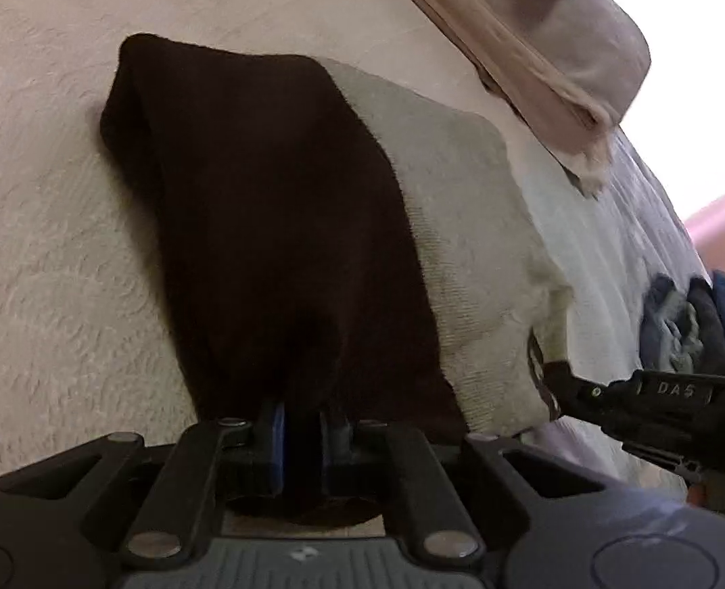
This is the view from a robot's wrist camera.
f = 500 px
[INFO] the point at (565,129) z-depth (mm): 524
[INFO] the point at (112,50) z-depth (mm): 200
[INFO] the point at (216,2) z-depth (mm): 271
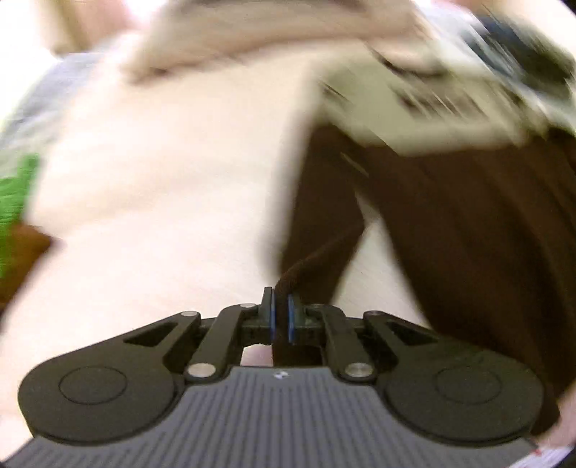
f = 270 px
[INFO] the point at (352,182) z-depth (mm): 256
[INFO] the point at (242,377) z-depth (mm): 60
[INFO] the point at (181,25) z-depth (mm): 405
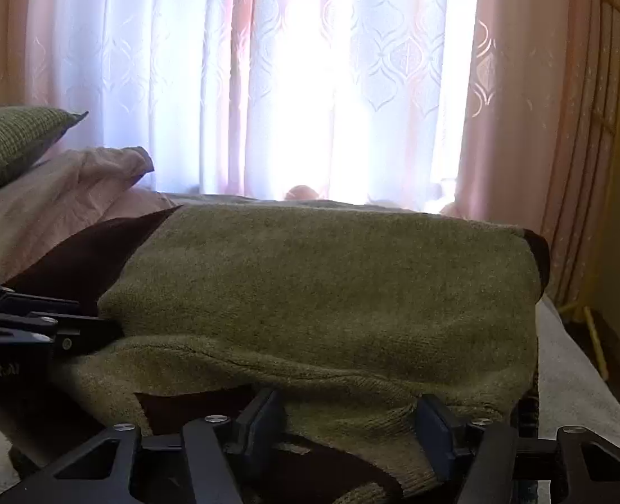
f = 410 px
[INFO] the point at (327,462) z-depth (mm): 112
[INFO] the point at (95,84) z-depth (mm): 1431
[INFO] the point at (574,196) z-depth (mm): 1282
